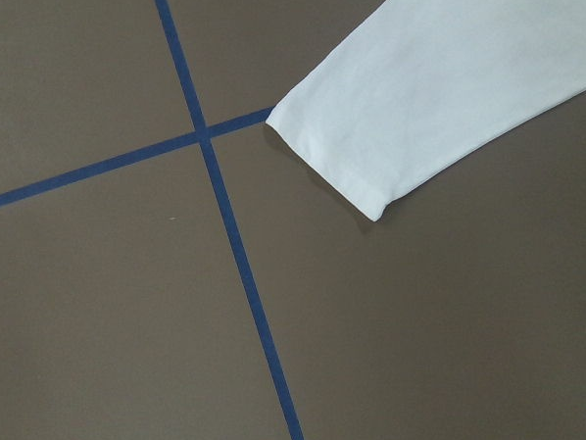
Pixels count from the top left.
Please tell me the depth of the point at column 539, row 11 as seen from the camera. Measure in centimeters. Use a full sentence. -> The camera is separated from the point at column 539, row 11 by 38.2 cm.
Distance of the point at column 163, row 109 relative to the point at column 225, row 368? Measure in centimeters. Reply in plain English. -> Straight-line distance, the point at column 225, row 368 to the point at column 163, row 109: 22.7 cm.
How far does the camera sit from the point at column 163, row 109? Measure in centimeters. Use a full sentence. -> From where the picture was taken, the point at column 163, row 109 is about 38.7 cm away.
